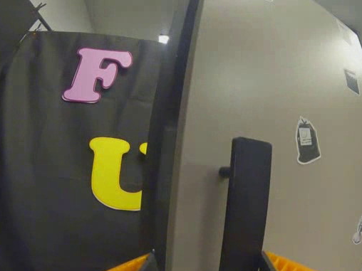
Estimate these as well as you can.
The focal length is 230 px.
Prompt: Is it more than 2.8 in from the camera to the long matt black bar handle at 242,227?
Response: Yes.

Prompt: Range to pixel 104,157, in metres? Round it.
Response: Looks like 0.90 m.

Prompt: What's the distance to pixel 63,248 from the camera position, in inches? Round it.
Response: About 29 in.

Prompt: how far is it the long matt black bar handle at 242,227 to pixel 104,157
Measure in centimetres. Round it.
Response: Roughly 83 cm.

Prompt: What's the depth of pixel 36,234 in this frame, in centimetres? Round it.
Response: Around 73 cm.

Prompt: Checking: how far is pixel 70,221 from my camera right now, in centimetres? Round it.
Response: About 78 cm from the camera.

